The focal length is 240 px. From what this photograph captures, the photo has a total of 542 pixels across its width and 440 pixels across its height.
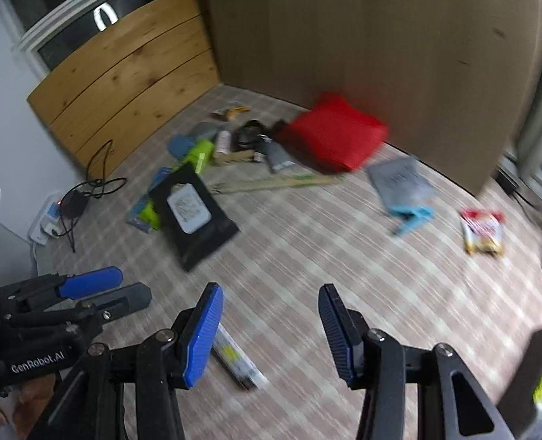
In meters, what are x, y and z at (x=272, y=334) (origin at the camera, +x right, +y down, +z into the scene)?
(0.001, 0.102, 0.202)

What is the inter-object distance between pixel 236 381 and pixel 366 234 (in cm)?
18.7

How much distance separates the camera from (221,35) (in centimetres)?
35.9

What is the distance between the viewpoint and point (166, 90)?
39.6cm

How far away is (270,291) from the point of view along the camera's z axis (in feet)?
0.730

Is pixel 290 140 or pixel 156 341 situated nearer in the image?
pixel 156 341

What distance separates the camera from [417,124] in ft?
0.778

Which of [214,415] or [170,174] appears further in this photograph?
[170,174]

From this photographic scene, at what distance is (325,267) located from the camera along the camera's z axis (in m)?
0.222

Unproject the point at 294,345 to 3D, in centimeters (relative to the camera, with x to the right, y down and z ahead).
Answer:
(2.0, 10.9, 19.2)

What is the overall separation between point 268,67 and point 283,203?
0.251 meters

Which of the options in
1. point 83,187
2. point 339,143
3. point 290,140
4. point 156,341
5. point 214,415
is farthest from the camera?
point 83,187

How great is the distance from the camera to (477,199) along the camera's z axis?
0.213 m

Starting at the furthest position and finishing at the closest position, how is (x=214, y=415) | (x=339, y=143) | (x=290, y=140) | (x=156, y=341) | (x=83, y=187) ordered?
(x=83, y=187), (x=290, y=140), (x=339, y=143), (x=214, y=415), (x=156, y=341)

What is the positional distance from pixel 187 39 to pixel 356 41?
0.326 meters

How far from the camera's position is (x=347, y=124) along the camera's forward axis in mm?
264

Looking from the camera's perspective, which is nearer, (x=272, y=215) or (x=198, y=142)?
(x=272, y=215)

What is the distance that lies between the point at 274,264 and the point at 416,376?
18.3cm

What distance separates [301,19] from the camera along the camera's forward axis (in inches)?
9.60

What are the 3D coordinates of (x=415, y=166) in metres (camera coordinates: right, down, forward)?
(0.172, -0.065, 0.251)

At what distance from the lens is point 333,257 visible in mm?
226

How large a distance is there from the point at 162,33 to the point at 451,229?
536mm

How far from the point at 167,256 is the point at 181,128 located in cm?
25.1
